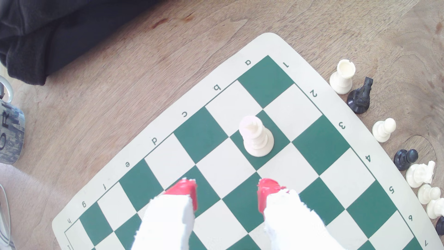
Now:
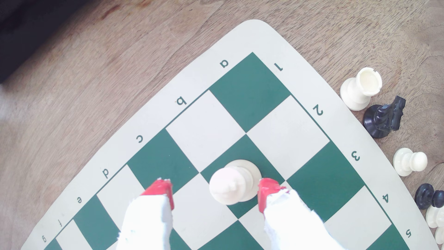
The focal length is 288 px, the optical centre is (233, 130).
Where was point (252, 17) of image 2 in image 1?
[268, 31]
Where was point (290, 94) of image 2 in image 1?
[294, 83]
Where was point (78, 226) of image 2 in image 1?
[123, 188]
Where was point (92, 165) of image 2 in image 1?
[143, 136]
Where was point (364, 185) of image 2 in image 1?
[350, 147]
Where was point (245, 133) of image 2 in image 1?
[262, 109]
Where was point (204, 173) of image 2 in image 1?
[232, 137]
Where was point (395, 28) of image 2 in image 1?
[373, 36]
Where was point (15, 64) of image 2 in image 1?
[69, 58]
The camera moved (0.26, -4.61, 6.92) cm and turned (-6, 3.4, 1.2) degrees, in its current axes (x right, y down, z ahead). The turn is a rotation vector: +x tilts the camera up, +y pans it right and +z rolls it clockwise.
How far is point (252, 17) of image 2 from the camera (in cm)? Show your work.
In image 1: (268, 31)
Lens distortion: too large to triangulate
Estimated depth ≈ 18.6 cm
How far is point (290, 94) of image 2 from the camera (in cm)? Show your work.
In image 1: (294, 83)
Lens distortion: small
Without the rotation = (294, 83) rotated by (6, -3.4, -1.2) degrees = (276, 51)
Shift in y = 51 − 94 = -43 px
Pixels from centre = 51 − 130 = -79 px
Depth = (focal length × move down − pixels from centre × move ahead) ÷ shift = (288 × (-4.61) − (-79) × 6.92) ÷ (-43) = (-1327.68 − (-546.68)) ÷ (-43) = -781 ÷ (-43) = 18.2 cm
